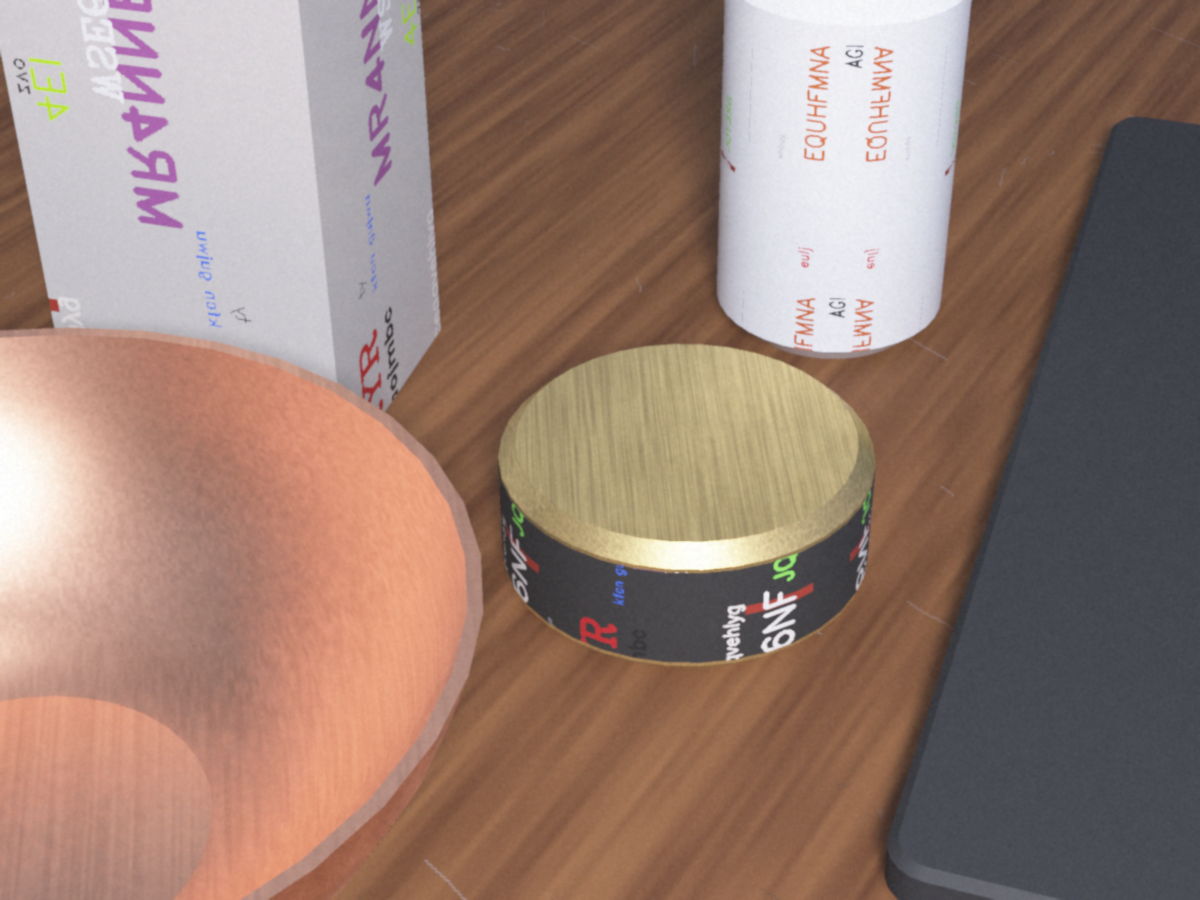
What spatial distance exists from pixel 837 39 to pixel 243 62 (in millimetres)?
142

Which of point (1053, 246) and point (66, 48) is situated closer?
point (66, 48)

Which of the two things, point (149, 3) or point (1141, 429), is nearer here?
point (149, 3)

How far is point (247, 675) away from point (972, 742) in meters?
0.152

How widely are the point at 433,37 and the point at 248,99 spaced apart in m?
0.273

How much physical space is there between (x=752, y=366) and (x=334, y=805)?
0.504 feet

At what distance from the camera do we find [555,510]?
17.39 inches

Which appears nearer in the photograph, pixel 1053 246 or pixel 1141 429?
pixel 1141 429

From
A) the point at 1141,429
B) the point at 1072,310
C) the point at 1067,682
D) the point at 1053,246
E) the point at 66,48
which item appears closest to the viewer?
the point at 1067,682

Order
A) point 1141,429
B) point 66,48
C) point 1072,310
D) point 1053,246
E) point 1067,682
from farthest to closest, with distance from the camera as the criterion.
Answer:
point 1053,246 → point 1072,310 → point 1141,429 → point 66,48 → point 1067,682

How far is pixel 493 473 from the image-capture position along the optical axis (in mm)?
511

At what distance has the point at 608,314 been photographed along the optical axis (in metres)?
0.571

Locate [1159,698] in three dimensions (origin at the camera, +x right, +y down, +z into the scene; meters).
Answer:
(0.116, 0.051, 0.425)

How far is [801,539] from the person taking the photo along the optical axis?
1.431 ft

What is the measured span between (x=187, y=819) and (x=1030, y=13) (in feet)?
1.511

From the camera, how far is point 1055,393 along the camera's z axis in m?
0.516

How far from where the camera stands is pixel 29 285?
58.7 centimetres

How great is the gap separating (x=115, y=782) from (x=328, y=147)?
0.150m

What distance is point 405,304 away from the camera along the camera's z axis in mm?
534

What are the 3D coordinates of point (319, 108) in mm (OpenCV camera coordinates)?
(-63, -76, 459)

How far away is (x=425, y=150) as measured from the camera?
52.9 centimetres

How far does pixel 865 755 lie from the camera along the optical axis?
0.429 meters

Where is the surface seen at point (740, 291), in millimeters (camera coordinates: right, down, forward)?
(37, -42, 548)
